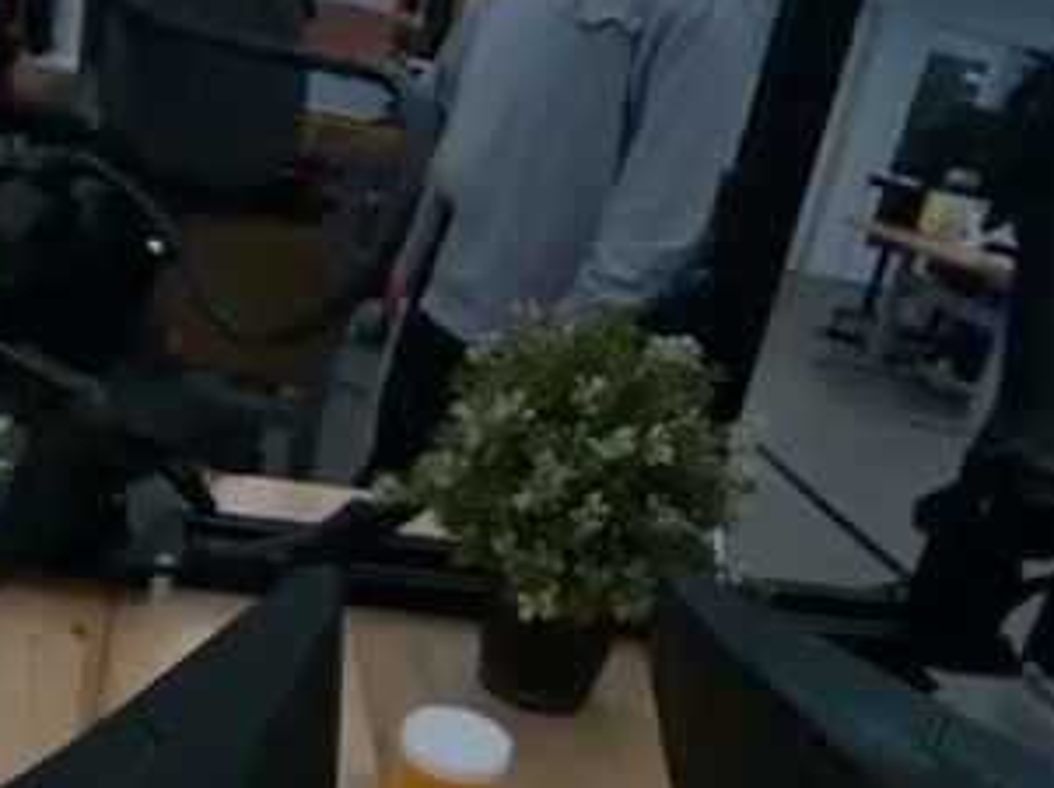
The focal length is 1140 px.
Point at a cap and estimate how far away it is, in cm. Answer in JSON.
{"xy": [456, 744], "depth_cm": 47.1}
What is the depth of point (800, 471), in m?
3.833
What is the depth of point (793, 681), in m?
0.080
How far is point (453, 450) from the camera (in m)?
0.575
